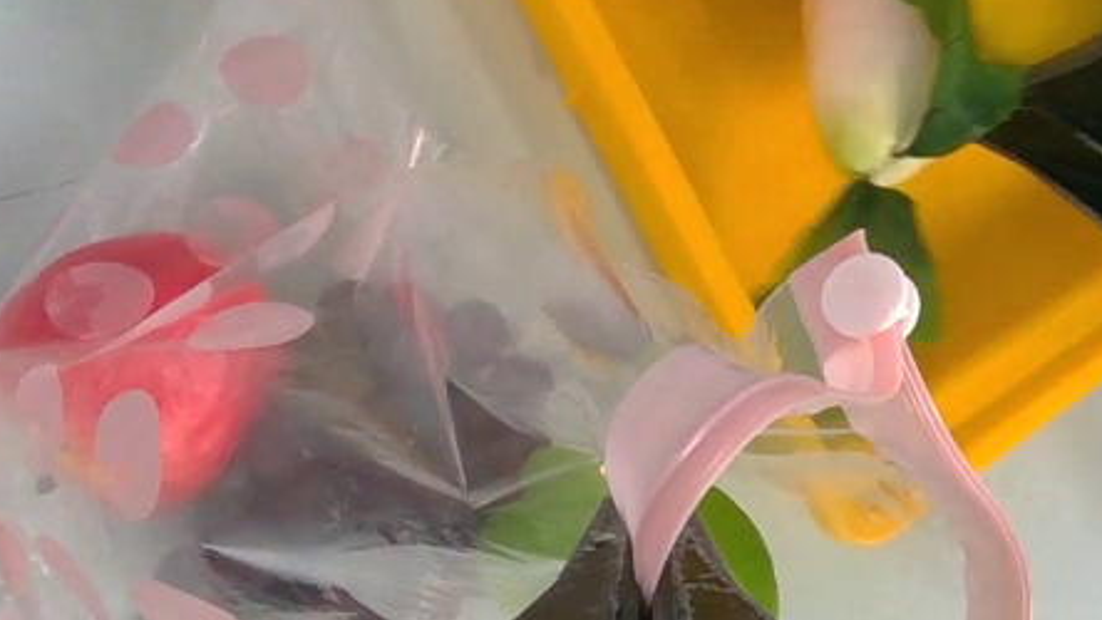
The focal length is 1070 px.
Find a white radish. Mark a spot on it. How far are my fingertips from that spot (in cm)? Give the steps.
Where the fingertips would meet: at (651, 520), depth: about 14.9 cm
White radish: at (869, 40), depth: about 34.9 cm
Ahead = object depth - fingertip depth = 34.9 - 14.9 = 20.0 cm
Right of the fingertips: about 6.9 cm
Down from the fingertips: about -13.1 cm
Straight-line distance = sqrt(ahead^2 + right^2 + down^2) = sqrt(20.0^2 + 6.9^2 + (-13.1)^2) = 24.9 cm
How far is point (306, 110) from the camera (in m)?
0.366
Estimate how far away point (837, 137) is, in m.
0.366
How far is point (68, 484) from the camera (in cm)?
30.8
